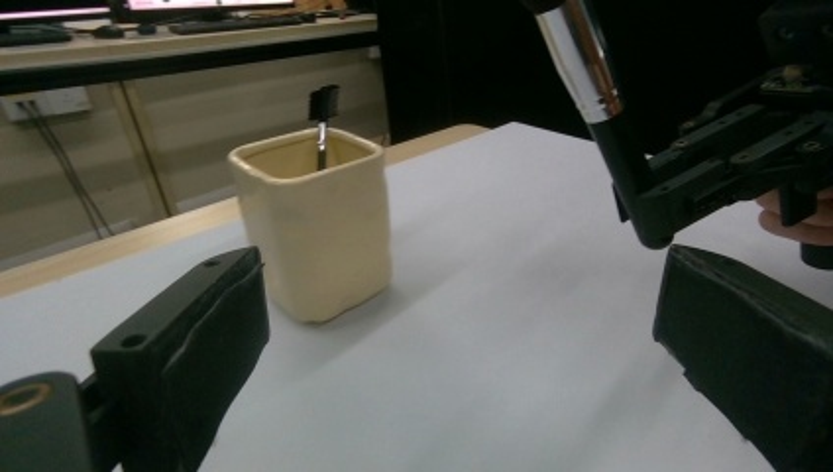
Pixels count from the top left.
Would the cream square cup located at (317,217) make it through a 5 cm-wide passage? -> No
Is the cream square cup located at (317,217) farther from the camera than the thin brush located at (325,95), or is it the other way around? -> The thin brush
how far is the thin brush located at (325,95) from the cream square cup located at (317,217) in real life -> Around 10.7 cm
